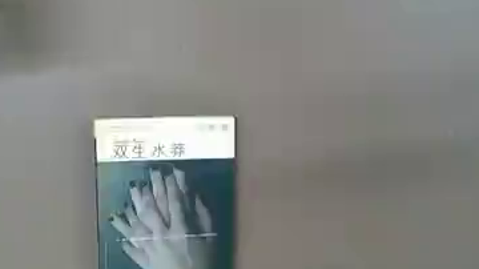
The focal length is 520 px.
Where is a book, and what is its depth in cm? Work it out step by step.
Pixel: (164, 168)
Endpoints: (98, 206), (235, 202)
Span in pixels = √((235 - 98)² + (206 - 202)²) = 137 px
Real span ≈ 16.4 cm
Distance from the camera = focal length · real span / span in pixels = 520 · 16.4 / 137 = 62.2 cm
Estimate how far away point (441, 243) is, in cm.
64.1
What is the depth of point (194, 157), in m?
0.618
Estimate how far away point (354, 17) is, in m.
0.611
